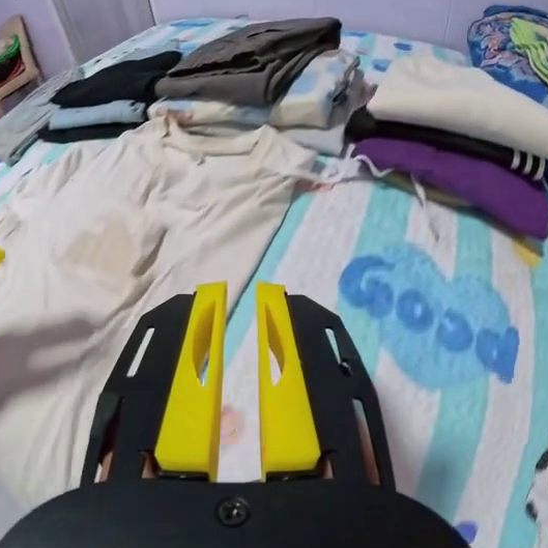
Input: In terms of distance from the camera, by what margin does point (333, 40) exceed the striped quilt seen at (456, 402)?
Output: 9.0 in.
Input: In terms of distance from the camera, by what margin does point (294, 46) exceed point (305, 240)?
Output: 2.5 in.
Input: In terms of distance from the camera, by what margin does point (103, 206) exceed point (460, 307)?
Output: 3.3 in.
Input: In terms of distance from the camera, by what margin does point (306, 102) exceed point (248, 454)?
Output: 5.8 in.
Input: Please estimate how far point (103, 206) lies from the striped quilt seen at (456, 402).
Output: 19.1 in.
Input: What's the distance between point (248, 454) and point (305, 240)?
Output: 8.9 in.
Input: How far is point (333, 40) from point (460, 307)?
Output: 20.3 in.
